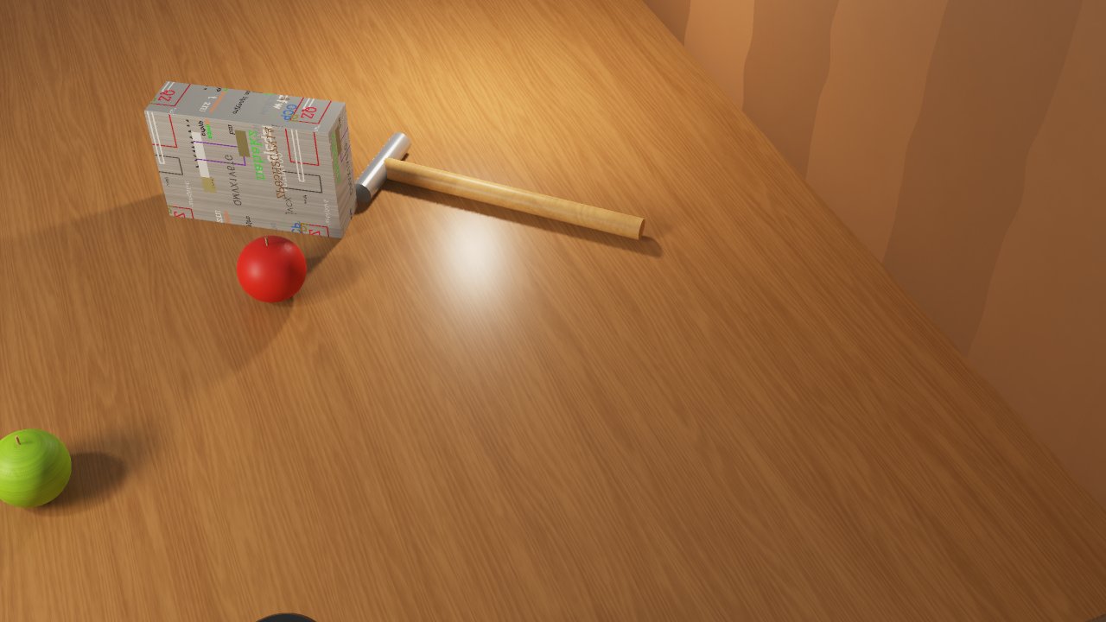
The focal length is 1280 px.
### please estimate depth for point (308, 181)
4.6 feet

### which is nearer, point (1066, 104) or the hammer at (486, 192)
point (1066, 104)

### Looking at this photo, what's the depth of the box at (253, 158)?
4.6 feet

### Distance of point (793, 384) from the lens?
4.2 feet

